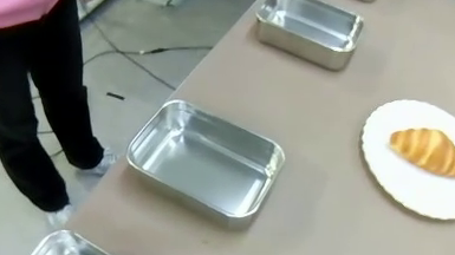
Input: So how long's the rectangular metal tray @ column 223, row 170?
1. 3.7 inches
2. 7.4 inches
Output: 2
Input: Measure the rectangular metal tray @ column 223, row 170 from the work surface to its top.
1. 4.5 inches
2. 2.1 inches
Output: 2
